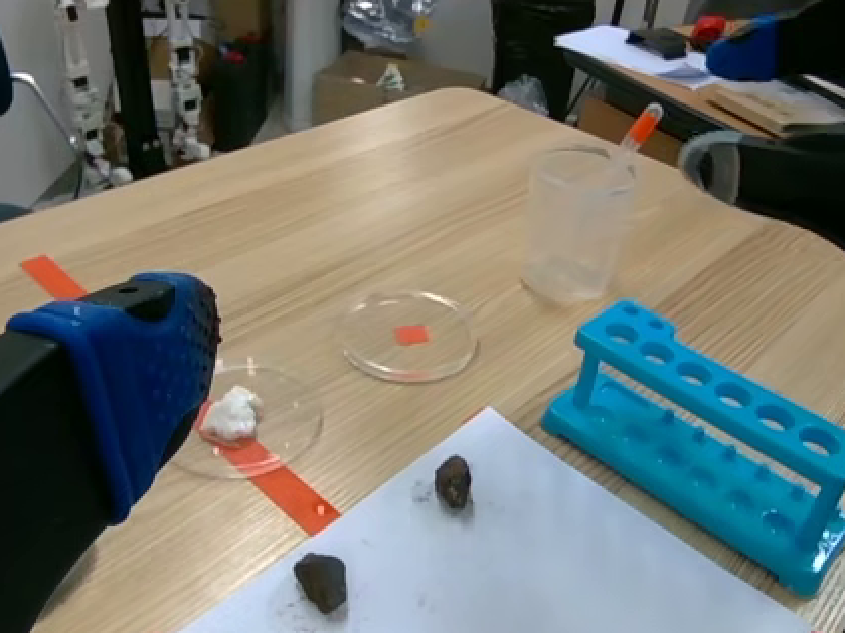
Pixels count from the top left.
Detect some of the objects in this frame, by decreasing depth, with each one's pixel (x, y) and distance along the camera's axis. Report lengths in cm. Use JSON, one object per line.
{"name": "cardboard box", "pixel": [345, 89], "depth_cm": 244.7}
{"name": "white paper sheet", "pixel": [600, 43], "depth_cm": 115.5}
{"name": "clear petri dish", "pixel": [407, 336], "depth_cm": 52.5}
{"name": "clear plastic beaker", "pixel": [580, 197], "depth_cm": 51.5}
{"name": "clear petri dish", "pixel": [292, 414], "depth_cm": 45.6}
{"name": "white cotton ball", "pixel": [236, 416], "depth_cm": 43.3}
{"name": "dark brown rock", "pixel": [453, 477], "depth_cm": 40.4}
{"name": "dark brown rock", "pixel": [320, 577], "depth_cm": 35.0}

